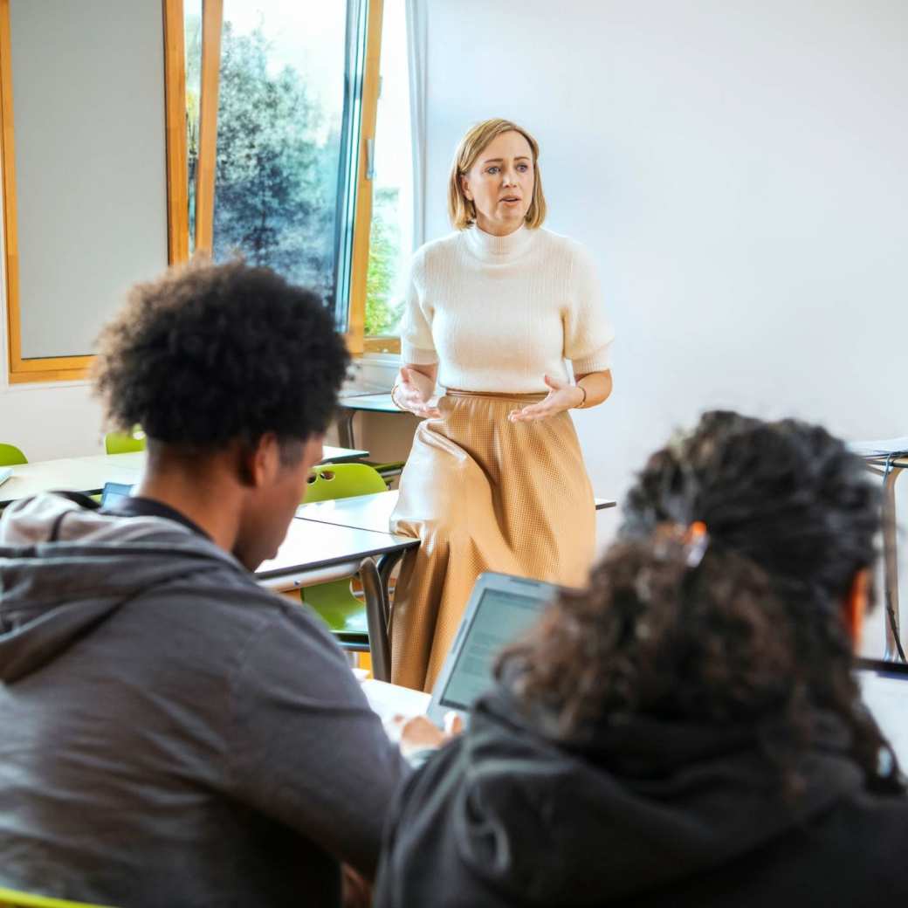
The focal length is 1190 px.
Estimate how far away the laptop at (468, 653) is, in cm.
168.4
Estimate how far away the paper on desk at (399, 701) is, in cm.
176.0
